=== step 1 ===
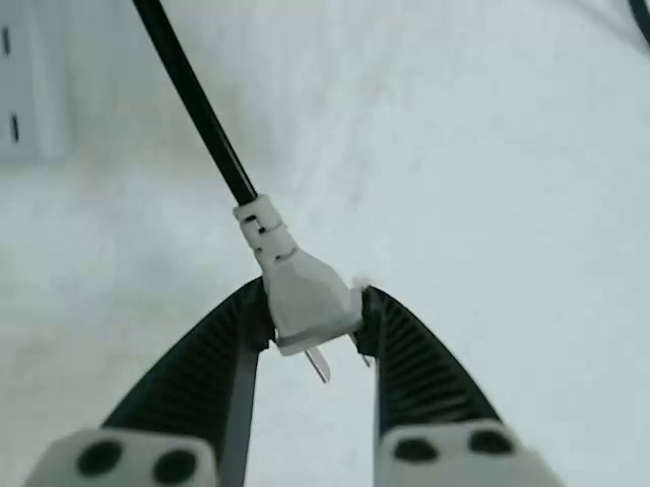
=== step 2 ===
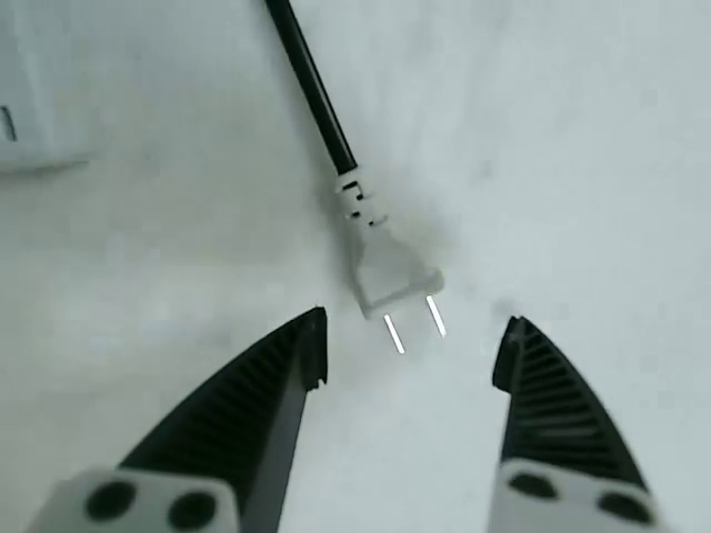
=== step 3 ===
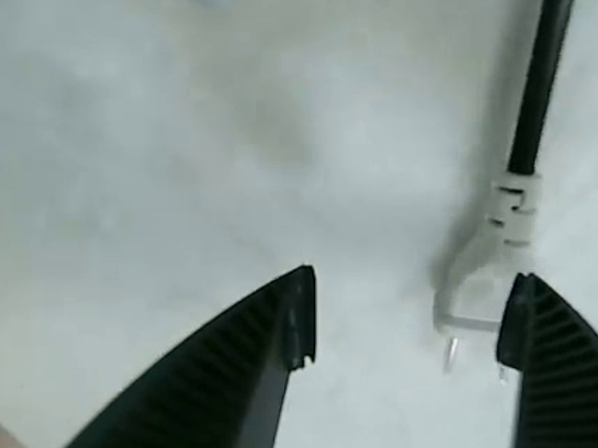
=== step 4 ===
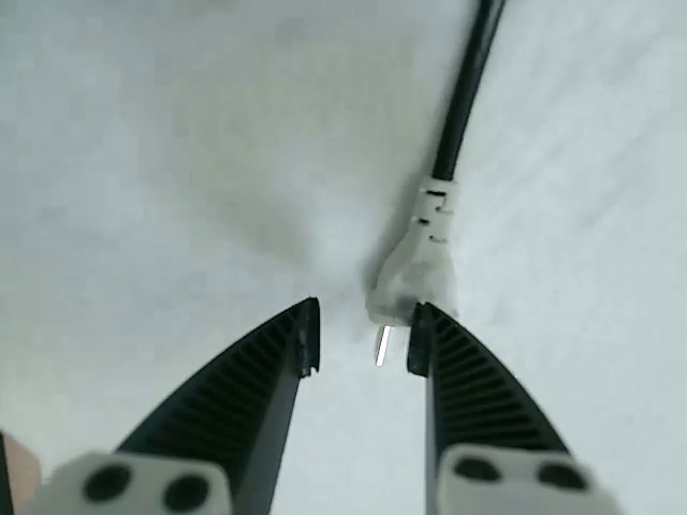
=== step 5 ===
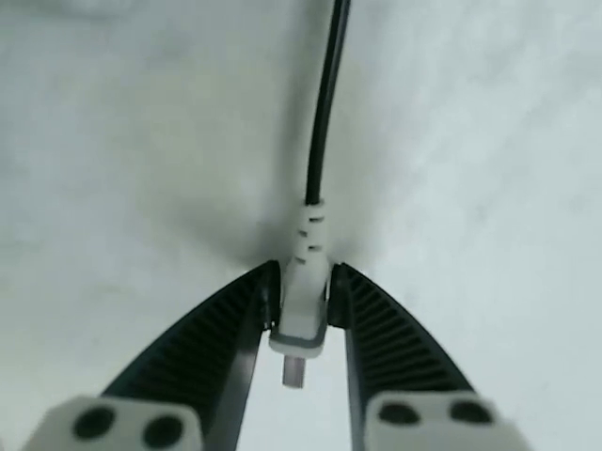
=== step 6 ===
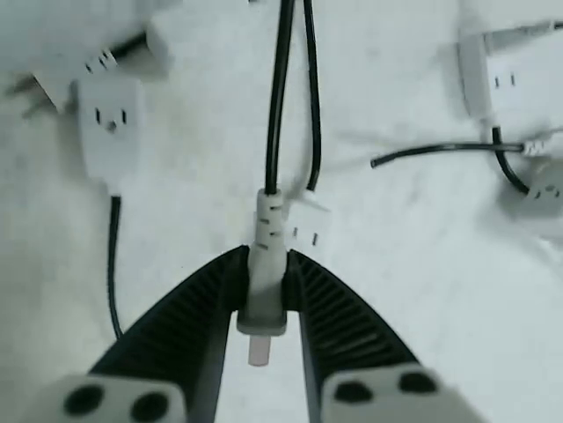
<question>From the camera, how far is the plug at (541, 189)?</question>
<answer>26 cm</answer>
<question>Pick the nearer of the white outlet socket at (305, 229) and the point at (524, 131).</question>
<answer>the white outlet socket at (305, 229)</answer>
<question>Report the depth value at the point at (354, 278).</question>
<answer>25 cm</answer>
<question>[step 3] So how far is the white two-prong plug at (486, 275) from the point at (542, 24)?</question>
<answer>6 cm</answer>
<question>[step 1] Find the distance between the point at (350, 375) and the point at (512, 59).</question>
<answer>14 cm</answer>
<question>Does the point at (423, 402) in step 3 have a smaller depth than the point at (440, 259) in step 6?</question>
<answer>yes</answer>
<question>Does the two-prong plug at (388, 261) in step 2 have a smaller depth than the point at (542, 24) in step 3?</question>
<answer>no</answer>
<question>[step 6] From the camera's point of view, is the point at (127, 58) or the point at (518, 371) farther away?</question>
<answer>the point at (518, 371)</answer>
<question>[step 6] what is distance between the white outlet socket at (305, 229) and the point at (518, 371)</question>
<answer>19 cm</answer>
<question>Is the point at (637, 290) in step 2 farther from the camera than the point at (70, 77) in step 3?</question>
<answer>yes</answer>
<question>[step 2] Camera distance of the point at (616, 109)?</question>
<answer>14 cm</answer>
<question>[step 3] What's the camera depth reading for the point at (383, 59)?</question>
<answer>12 cm</answer>
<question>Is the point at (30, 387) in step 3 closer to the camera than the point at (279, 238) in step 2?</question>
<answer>no</answer>
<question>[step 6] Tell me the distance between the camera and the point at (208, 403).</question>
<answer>9 cm</answer>
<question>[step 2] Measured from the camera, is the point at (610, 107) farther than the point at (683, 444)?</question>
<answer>no</answer>
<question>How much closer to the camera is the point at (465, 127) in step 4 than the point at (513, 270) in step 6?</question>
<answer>16 cm</answer>
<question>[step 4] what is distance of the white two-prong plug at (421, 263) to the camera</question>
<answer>13 cm</answer>
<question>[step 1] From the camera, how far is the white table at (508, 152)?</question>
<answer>19 cm</answer>
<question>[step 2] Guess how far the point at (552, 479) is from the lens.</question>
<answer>8 cm</answer>
